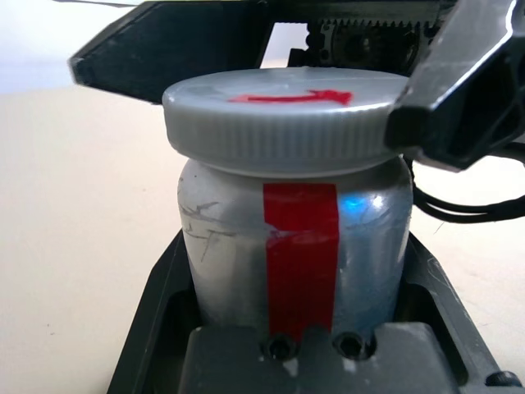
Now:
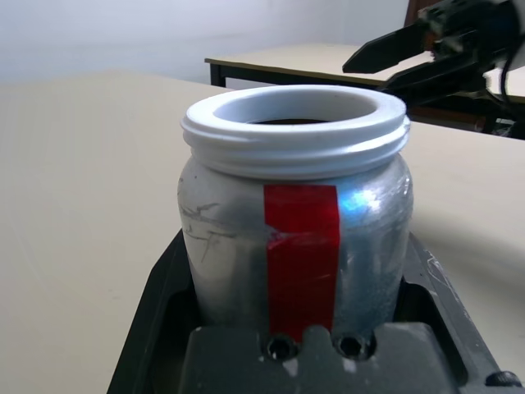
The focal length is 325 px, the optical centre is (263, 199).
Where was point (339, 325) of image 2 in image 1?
on the gripper
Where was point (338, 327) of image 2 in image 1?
on the gripper
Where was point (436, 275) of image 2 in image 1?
on the gripper
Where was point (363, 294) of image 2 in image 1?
on the gripper
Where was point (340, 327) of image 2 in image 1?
on the gripper
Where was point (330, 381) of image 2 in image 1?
on the gripper
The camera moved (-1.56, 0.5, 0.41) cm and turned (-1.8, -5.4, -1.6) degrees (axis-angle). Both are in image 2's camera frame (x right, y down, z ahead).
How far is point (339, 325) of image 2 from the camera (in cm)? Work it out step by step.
Same point in image 1: it moves with the camera, so can't triangulate
Depth by eye ≈ 7.1 cm
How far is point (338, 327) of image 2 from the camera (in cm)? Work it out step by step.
Same point in image 1: it moves with the camera, so can't triangulate
Depth by eye ≈ 7.2 cm
